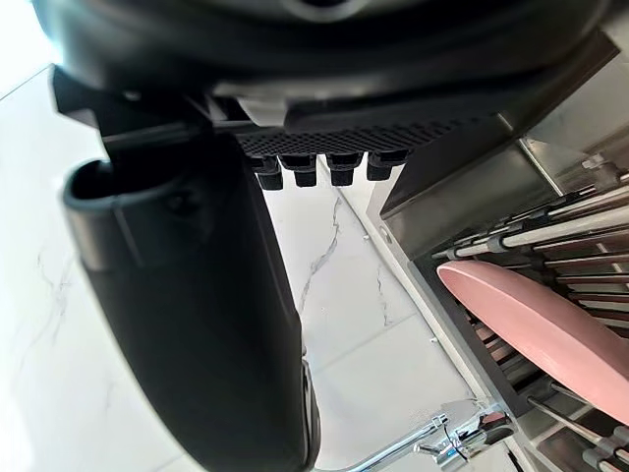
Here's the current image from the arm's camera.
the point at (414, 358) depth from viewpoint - 49.9 cm
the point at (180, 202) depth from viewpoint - 4.6 cm
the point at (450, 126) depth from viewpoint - 6.5 cm
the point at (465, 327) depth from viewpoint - 34.8 cm
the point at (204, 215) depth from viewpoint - 4.8 cm
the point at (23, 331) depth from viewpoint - 63.0 cm
